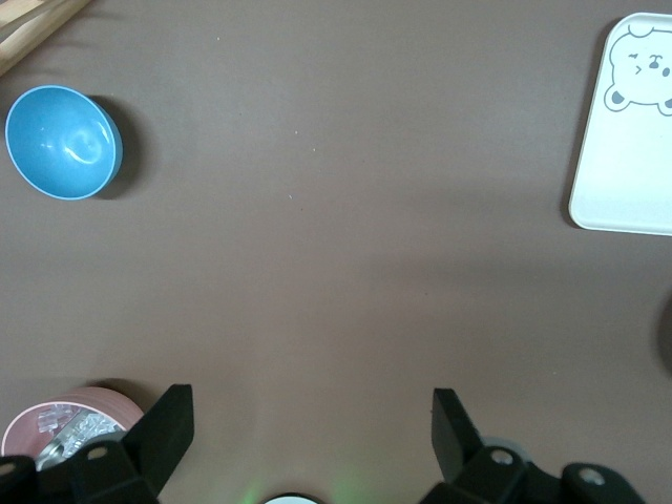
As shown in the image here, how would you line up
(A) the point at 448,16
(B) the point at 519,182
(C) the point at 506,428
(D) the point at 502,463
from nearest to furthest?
1. (D) the point at 502,463
2. (A) the point at 448,16
3. (B) the point at 519,182
4. (C) the point at 506,428

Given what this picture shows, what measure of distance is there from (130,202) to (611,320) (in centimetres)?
71.4

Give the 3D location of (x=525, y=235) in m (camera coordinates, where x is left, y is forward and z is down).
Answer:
(-0.260, 0.567, -0.029)

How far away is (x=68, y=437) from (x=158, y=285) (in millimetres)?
263

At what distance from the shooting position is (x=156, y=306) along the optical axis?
0.60 meters

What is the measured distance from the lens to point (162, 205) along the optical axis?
561mm

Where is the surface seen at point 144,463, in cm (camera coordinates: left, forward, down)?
(5.5, 11.4, 5.9)

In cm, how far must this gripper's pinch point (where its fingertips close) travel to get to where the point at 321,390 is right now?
48.8

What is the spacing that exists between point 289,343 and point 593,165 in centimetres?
49.1

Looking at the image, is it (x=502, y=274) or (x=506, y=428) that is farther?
(x=506, y=428)

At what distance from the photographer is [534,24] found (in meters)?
0.50

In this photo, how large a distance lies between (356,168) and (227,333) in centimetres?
30.7

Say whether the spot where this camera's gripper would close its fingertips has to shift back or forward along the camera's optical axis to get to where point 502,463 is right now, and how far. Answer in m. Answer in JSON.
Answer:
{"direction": "back", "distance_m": 0.063}

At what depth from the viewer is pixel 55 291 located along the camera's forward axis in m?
0.59

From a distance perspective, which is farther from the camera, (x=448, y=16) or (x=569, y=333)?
(x=569, y=333)

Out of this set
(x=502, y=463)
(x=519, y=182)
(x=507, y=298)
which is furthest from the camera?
(x=507, y=298)

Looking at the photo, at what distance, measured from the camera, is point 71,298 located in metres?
0.60

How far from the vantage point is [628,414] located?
2.090 feet

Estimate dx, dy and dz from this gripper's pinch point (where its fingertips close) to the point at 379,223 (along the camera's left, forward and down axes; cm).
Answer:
(-6.6, 40.0, -10.8)

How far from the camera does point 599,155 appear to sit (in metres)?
0.54

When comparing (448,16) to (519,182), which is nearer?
(448,16)

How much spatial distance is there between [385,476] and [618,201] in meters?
0.55

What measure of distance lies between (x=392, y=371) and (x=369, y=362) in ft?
0.12

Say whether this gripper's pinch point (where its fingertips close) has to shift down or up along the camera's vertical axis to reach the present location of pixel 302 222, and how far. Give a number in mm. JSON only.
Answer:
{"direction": "up", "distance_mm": 110}

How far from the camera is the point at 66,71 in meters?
0.52

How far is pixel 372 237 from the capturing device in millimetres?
570

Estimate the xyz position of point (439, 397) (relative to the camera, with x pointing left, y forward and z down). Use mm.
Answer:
(-35, 143, 50)
